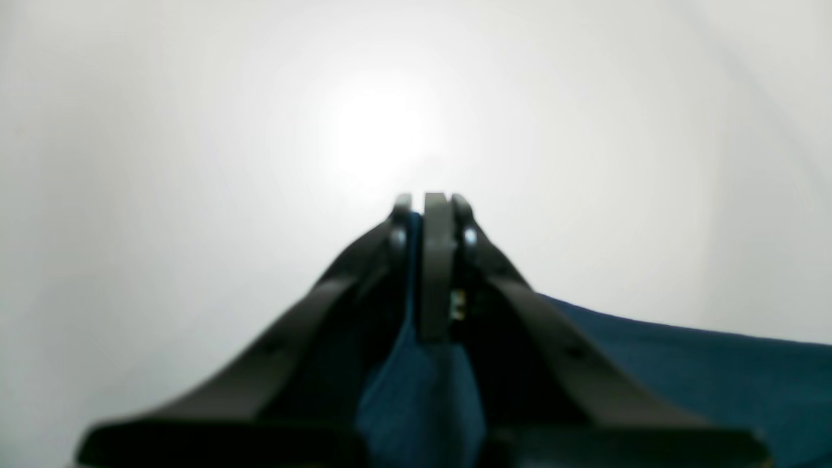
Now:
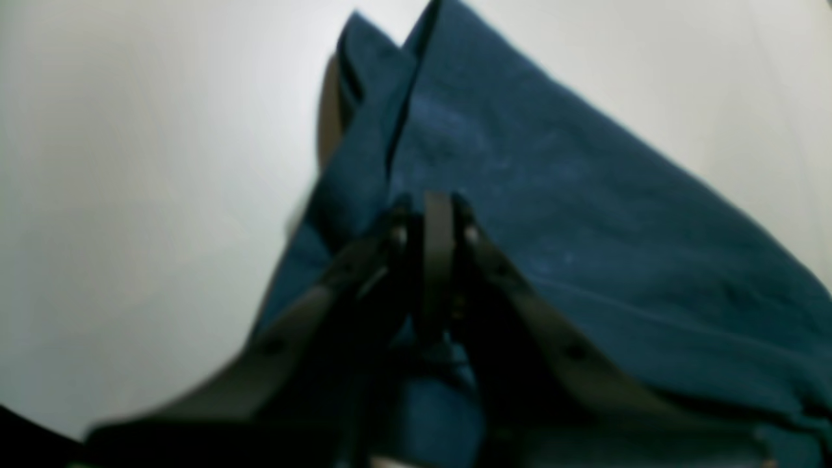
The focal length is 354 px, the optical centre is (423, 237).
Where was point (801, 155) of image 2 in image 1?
out of view
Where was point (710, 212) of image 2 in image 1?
[727, 387]
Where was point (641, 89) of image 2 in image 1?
[602, 264]
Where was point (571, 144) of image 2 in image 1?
hidden
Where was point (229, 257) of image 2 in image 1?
out of view
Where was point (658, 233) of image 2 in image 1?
hidden
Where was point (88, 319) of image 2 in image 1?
out of view
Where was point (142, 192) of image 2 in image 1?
out of view
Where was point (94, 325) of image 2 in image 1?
out of view
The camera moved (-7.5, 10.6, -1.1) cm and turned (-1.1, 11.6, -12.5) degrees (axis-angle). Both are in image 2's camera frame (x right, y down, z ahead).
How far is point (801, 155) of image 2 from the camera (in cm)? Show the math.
Match in image 1: out of view, so can't triangulate
Depth by eye ≈ 26.8 cm
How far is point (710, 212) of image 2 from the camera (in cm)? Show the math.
Match in image 1: (727, 387)
Lens distortion: small
Corrected for the turn = (727, 387) rotated by (1.1, -11.6, 12.5) degrees = (586, 408)
Parallax in y = 408 - 212 = 196 px
Pixels from centre = 408 - 237 = 171 px
Depth = (focal length × move down - pixels from centre × move ahead) / parallax = (354 × 10.6 - 171 × (-1.1)) / 196 = (3752.4 - (-188.1)) / 196 = 3940.5 / 196 = 20.1 cm
